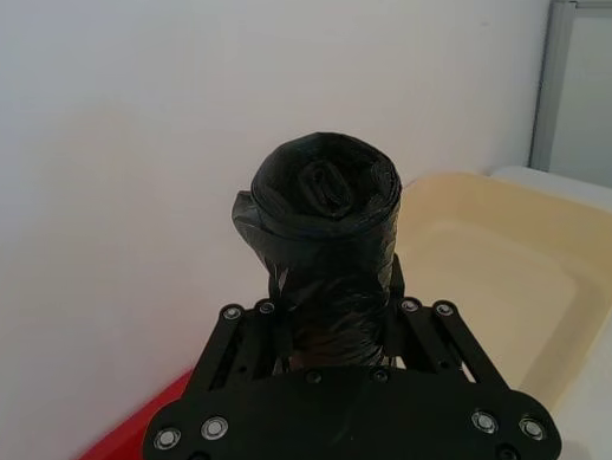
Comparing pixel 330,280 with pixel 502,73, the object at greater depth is pixel 502,73.
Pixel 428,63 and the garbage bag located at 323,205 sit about 45.0 cm from each other.
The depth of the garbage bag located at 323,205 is 12.7 cm.
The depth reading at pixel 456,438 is 9.6 cm.
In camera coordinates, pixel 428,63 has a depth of 51.7 cm.
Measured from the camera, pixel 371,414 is 10.2 cm away.
